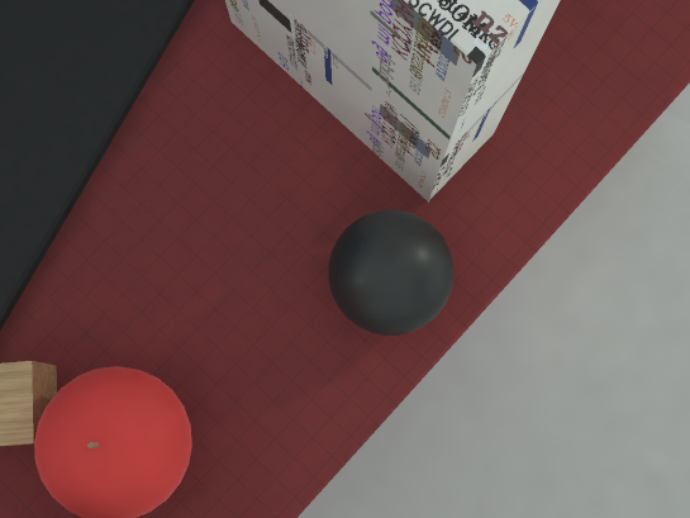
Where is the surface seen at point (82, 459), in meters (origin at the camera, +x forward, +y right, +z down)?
(0.453, -0.125, 0.095)

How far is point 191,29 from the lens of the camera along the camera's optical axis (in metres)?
0.565

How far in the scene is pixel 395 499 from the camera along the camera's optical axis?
134.8 centimetres

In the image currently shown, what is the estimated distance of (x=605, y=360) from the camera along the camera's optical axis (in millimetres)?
1380

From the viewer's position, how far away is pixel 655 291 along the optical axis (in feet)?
4.583

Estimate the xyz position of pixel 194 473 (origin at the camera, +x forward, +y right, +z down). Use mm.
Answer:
(522, -82, 117)

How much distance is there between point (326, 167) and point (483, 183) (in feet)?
0.298

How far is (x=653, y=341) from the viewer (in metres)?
1.385

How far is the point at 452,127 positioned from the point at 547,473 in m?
1.038

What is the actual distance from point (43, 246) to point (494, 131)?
26.3 cm

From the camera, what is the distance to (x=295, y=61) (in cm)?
52.4

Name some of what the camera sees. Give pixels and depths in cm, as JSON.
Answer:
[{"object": "ball", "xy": [390, 272], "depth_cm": 47.3}, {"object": "box", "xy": [401, 38], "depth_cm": 37.3}]

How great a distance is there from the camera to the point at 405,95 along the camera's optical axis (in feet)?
1.395

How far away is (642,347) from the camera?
1383 mm

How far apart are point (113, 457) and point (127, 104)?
20.6 cm
